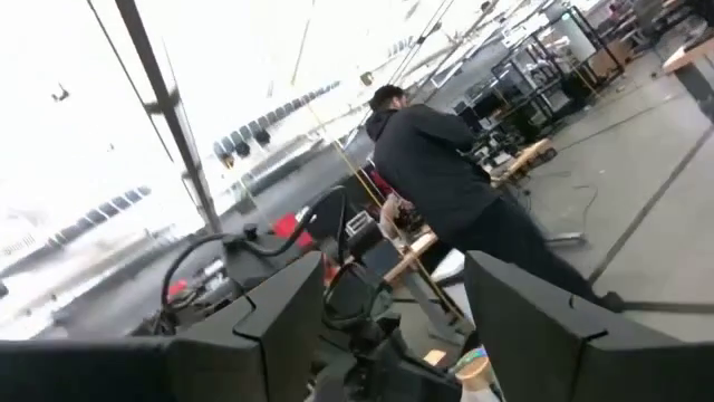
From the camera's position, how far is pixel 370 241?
2401mm

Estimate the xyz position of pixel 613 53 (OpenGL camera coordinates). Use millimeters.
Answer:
(3744, 2209, -5248)

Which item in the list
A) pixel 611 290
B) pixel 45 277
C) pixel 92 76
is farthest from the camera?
pixel 45 277

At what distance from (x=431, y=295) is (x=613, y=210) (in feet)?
5.17

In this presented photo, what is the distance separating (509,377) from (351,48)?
4955mm

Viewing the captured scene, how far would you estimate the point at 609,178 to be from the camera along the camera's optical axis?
334.1 centimetres

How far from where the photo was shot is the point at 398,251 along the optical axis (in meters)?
2.42

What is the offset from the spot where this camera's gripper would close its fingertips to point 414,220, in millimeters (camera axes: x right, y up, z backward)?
(410, -113, -2619)

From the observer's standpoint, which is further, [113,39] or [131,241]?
[131,241]

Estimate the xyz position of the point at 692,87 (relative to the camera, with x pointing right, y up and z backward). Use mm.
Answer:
(1871, 648, -2003)

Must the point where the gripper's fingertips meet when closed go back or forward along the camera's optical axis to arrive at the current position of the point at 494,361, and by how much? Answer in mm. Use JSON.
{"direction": "back", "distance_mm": 22}

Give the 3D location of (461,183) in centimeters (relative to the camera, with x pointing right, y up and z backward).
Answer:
(45.3, 8.6, -159.1)

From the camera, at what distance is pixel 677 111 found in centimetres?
366.6

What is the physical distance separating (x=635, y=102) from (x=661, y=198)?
3.05 metres

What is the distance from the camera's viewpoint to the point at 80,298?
3.88 metres

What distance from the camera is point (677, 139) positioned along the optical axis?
3111 mm

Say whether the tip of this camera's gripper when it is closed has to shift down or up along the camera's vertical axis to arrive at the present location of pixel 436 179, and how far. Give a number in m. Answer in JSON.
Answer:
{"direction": "up", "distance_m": 0.124}

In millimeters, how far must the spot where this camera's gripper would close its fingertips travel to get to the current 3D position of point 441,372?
252

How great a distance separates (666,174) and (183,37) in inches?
152.42

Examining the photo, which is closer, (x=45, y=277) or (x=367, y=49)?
(x=45, y=277)

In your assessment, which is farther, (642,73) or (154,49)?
(642,73)

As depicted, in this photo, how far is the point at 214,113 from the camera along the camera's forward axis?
3.88 meters

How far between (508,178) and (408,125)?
4.454 ft

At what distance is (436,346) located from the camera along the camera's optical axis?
2748 mm

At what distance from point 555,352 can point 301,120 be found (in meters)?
4.80

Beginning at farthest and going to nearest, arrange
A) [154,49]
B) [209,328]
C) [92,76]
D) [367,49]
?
[367,49]
[92,76]
[154,49]
[209,328]

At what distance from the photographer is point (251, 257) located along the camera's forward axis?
0.32 metres
